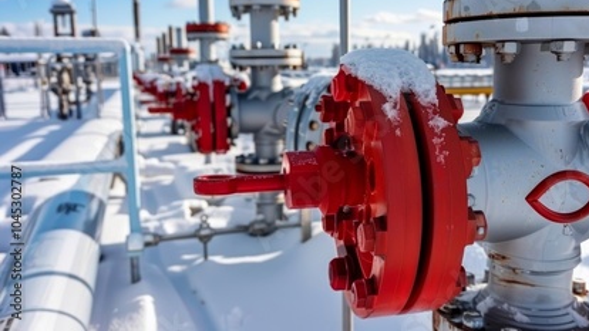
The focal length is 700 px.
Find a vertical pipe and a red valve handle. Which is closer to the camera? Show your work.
Vertical pipe: pixel (130, 154), depth ≈ 273.9 cm
Red valve handle: pixel (238, 183), depth ≈ 139.3 cm
Comparison: 139.3 < 273.9
Closer: red valve handle
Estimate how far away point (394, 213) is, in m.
1.323
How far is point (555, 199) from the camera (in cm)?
147.0
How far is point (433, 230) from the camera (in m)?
1.343
